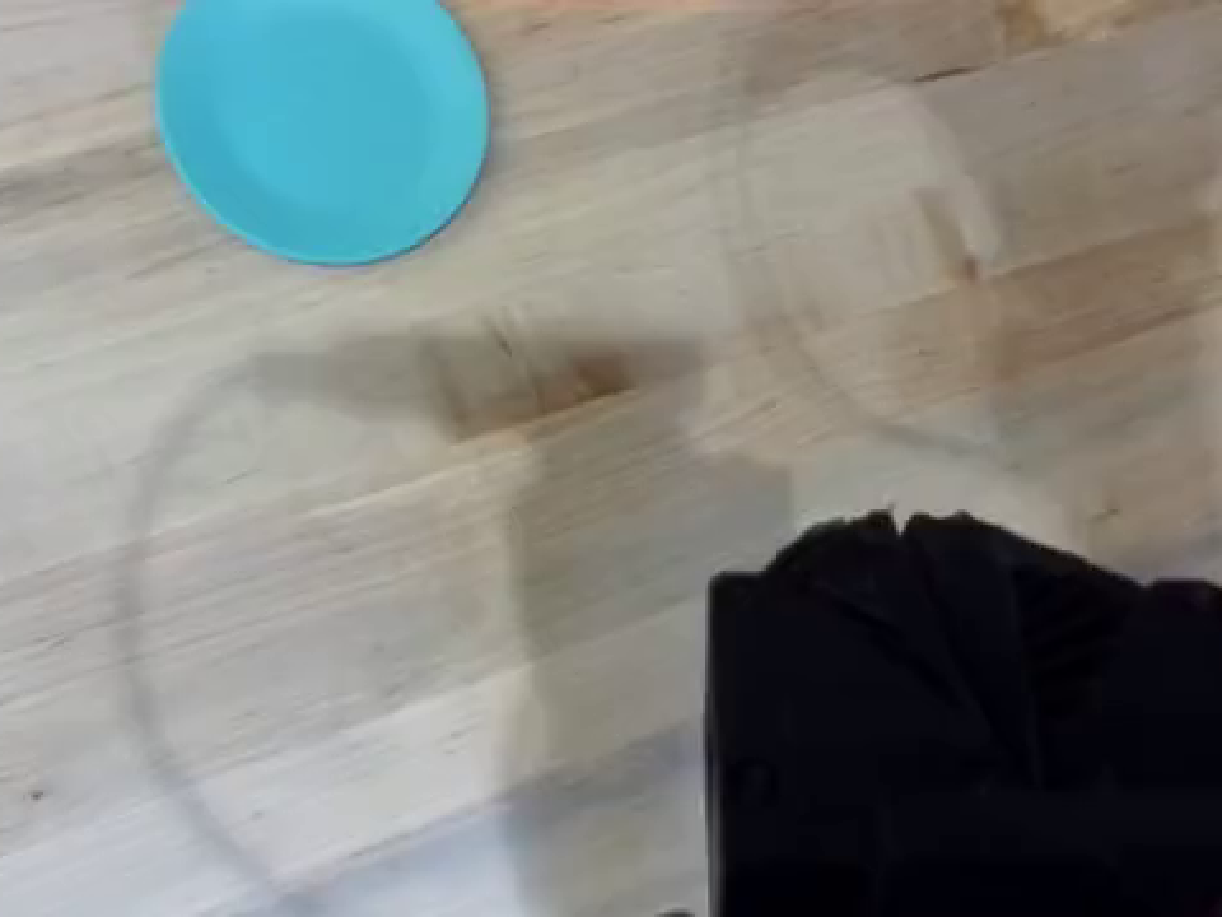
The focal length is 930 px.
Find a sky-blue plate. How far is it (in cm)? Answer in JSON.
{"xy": [324, 123], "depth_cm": 34.4}
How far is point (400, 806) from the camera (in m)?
0.359
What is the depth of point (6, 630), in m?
0.327
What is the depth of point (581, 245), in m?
0.371
